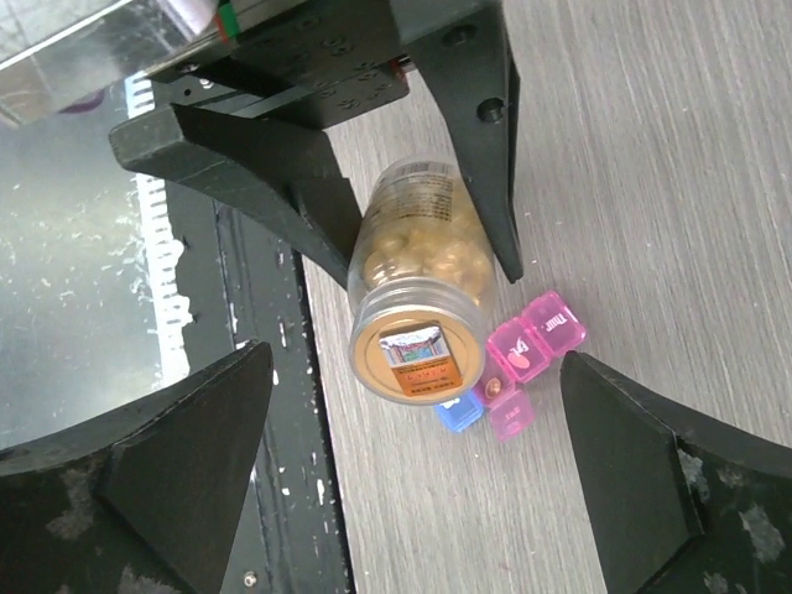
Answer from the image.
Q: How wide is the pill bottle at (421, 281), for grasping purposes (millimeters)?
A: 48
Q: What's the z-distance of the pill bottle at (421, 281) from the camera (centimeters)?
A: 15.4
